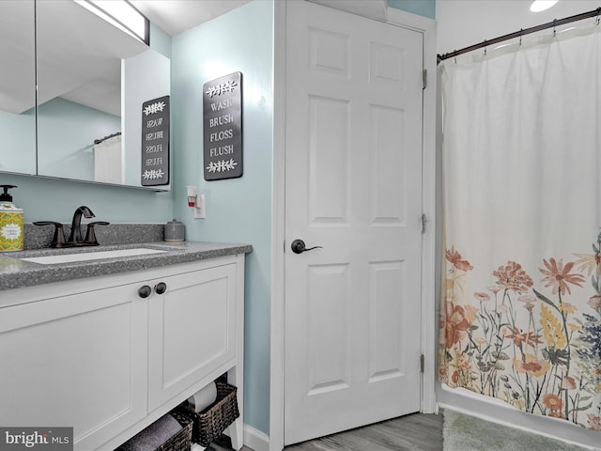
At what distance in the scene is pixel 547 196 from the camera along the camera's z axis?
1502mm

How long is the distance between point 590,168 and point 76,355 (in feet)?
6.90

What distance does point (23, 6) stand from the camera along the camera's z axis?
1.20 m

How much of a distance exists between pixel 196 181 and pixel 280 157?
561 millimetres

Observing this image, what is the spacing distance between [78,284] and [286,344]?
98 centimetres

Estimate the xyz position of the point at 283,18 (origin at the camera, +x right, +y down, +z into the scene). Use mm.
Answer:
(-83, -991, 1467)

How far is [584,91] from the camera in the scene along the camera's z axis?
1.43 metres

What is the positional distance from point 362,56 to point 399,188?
2.38 feet

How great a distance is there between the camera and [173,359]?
1086 mm

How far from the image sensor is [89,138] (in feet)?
4.64

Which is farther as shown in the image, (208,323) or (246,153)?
(246,153)

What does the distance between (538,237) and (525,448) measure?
3.34 ft

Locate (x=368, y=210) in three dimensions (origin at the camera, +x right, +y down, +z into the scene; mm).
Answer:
(365, -78, 1641)

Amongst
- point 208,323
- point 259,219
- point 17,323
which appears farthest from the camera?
point 259,219

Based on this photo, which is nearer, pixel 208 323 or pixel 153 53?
pixel 208 323

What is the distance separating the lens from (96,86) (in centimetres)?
144

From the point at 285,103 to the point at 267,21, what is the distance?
41cm

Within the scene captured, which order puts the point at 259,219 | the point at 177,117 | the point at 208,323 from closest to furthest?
1. the point at 208,323
2. the point at 259,219
3. the point at 177,117

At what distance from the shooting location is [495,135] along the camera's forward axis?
5.35ft

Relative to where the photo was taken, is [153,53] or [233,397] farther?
[153,53]

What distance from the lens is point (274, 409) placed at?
1466 mm

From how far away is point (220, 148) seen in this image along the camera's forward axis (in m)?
1.62

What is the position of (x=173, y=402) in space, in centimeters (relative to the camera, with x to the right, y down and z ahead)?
(-46, 64, 110)
